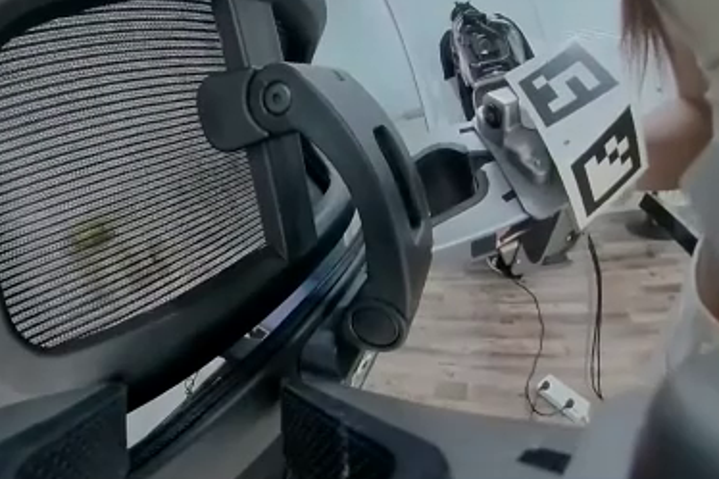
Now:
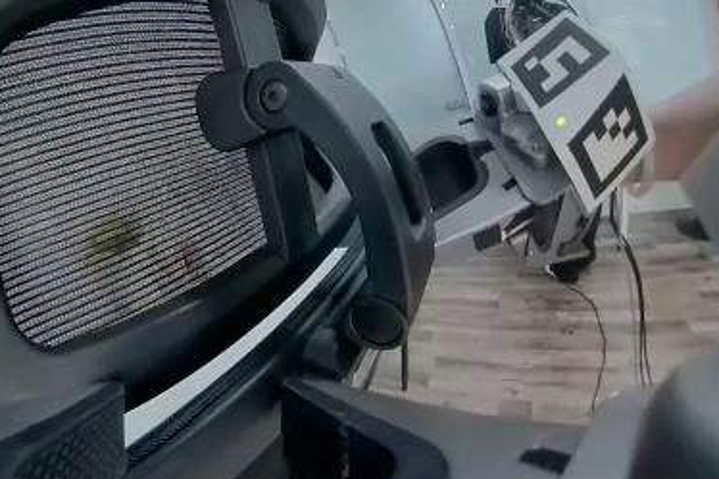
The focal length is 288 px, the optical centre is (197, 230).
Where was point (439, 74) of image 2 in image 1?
[397, 85]
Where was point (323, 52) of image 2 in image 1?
hidden
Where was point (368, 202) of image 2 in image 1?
on the gripper
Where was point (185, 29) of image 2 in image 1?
moved
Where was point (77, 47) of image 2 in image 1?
moved
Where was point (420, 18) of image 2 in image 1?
[381, 34]
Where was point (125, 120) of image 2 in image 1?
moved
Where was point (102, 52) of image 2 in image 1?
moved
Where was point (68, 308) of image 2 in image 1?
moved
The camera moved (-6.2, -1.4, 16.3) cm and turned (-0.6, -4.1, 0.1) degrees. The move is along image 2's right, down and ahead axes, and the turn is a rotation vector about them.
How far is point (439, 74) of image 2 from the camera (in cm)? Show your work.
In image 1: (397, 85)
Lens distortion: too large to triangulate
Depth ≈ 162.9 cm
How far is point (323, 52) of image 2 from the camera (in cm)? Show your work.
In image 1: hidden, so can't triangulate
Depth ≈ 202.7 cm
